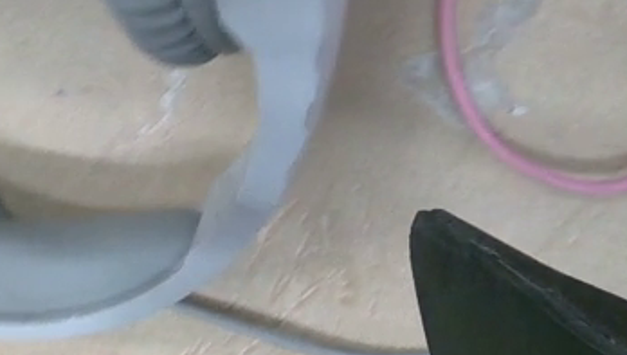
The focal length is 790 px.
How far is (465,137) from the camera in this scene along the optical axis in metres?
0.238

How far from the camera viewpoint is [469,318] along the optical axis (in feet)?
0.415

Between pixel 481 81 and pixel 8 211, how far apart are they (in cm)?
15.2

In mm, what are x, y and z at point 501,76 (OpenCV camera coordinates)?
(53, -29, 234)

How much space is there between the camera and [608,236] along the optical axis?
0.246 m

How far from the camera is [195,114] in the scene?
236 millimetres

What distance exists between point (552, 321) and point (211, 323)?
16.9cm

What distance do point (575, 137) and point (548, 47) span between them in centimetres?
2.7

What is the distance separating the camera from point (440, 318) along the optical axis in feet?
0.459

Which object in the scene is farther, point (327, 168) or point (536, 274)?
point (327, 168)

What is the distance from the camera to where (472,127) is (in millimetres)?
236

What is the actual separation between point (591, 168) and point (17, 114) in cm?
17.3

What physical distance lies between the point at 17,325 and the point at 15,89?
75mm

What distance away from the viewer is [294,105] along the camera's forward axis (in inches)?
6.29

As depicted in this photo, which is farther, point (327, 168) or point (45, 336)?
point (327, 168)

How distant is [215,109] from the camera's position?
0.235 meters

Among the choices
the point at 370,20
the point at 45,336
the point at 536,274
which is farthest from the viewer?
the point at 370,20

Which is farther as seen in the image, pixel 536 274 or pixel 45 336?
pixel 45 336

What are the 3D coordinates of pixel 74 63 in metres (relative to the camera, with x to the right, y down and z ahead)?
(-0.073, -0.035, 0.231)

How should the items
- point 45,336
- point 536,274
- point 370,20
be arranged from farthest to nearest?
1. point 370,20
2. point 45,336
3. point 536,274

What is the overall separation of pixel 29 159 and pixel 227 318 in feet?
0.267

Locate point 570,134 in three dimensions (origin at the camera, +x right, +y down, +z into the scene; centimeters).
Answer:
(7.2, -1.3, 23.8)

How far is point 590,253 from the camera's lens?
0.248 metres
